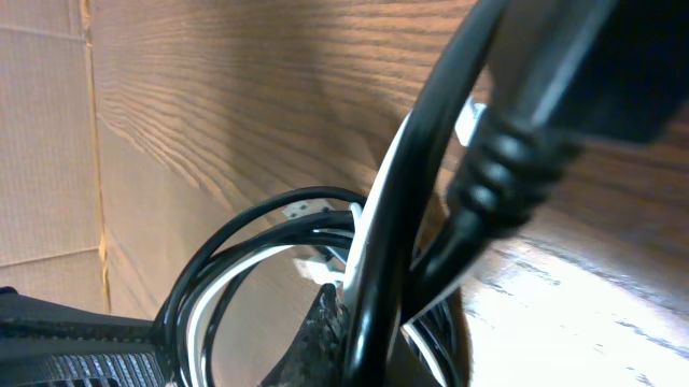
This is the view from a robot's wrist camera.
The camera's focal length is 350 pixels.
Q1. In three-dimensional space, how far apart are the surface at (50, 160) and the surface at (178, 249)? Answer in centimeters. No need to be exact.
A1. 42 cm or so.

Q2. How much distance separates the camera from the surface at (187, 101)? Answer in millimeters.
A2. 301 mm, roughly.

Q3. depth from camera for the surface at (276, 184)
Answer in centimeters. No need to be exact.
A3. About 21 cm from the camera.

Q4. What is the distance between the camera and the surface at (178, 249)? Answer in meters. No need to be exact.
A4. The camera is 0.36 m from the surface at (178, 249).

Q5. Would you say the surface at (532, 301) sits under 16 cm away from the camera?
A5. yes

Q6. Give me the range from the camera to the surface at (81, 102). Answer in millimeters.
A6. Looks like 596 mm.

